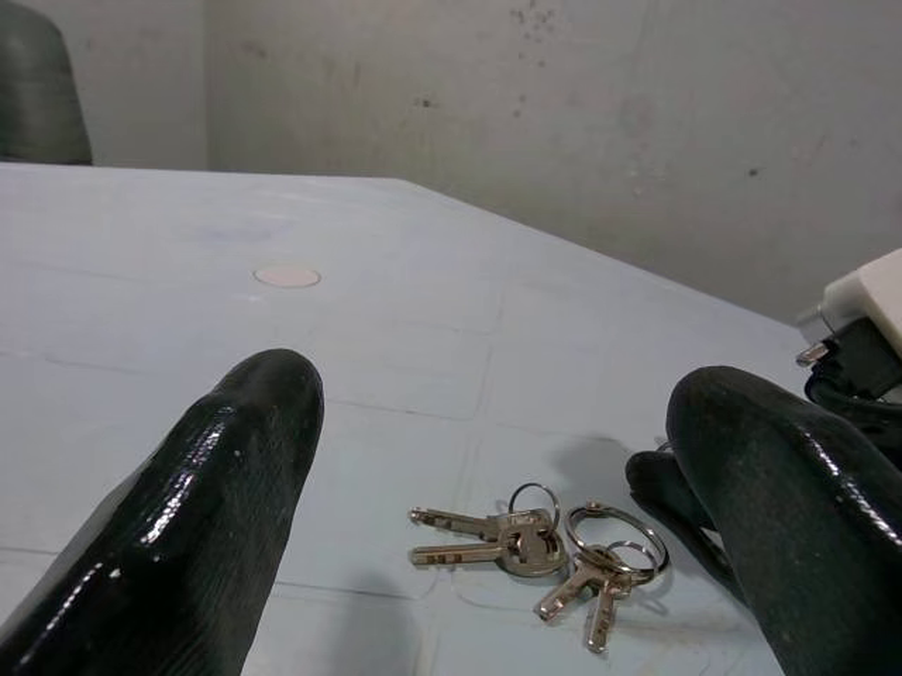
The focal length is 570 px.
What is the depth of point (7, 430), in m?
0.223
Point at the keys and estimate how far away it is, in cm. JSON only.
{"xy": [543, 542], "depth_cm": 21.1}
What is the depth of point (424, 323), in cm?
39.4
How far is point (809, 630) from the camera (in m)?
0.068
